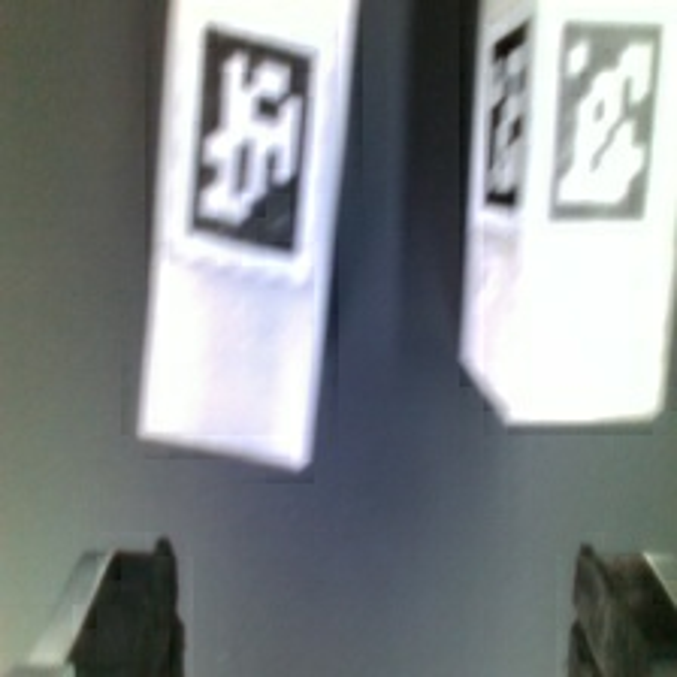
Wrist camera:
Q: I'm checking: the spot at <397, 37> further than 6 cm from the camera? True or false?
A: True.
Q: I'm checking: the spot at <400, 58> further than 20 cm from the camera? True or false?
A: False.
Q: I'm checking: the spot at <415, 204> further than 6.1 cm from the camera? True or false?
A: True.
